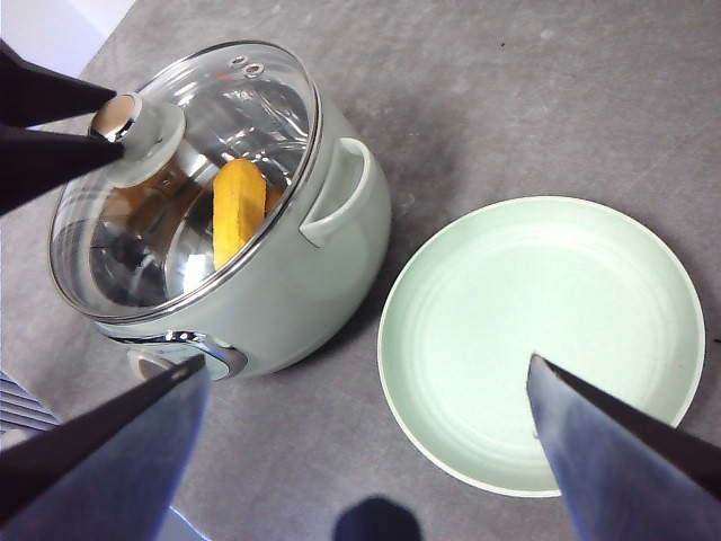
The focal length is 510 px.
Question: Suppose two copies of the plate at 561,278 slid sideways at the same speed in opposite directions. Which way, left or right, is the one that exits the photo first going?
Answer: right

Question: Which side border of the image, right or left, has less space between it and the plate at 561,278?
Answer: right

